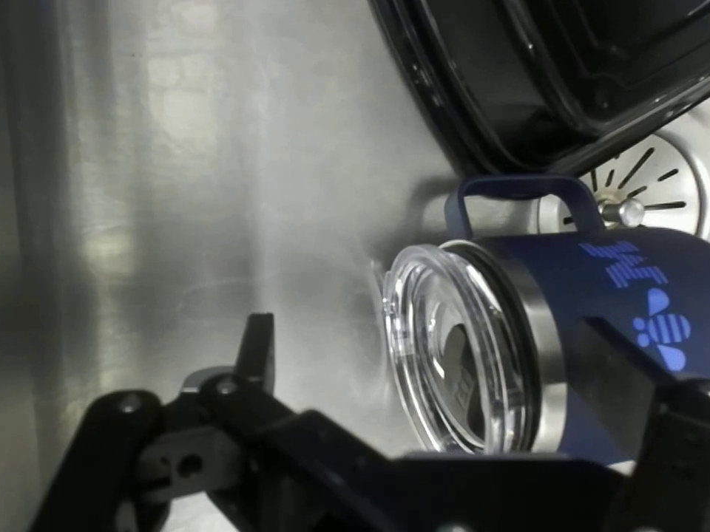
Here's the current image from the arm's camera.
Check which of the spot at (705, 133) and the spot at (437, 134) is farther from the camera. The spot at (705, 133)
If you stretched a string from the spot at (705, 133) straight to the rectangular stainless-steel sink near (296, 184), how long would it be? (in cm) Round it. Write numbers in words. Twenty-one centimetres
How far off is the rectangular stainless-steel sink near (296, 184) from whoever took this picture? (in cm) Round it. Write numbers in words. Twenty-two centimetres
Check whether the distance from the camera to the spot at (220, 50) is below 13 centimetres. No
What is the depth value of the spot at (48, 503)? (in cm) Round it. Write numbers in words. Eight centimetres
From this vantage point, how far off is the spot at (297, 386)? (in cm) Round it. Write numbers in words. Twenty-three centimetres
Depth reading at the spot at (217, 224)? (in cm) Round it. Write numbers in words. Twenty-two centimetres
